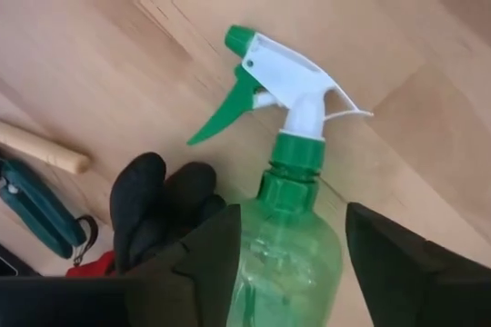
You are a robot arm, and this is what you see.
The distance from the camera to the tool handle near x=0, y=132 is 241 millimetres.
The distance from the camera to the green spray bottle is 155 millimetres.
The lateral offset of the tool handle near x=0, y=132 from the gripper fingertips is 232 millimetres to the left.
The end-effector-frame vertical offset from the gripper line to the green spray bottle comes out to 47 millimetres down.
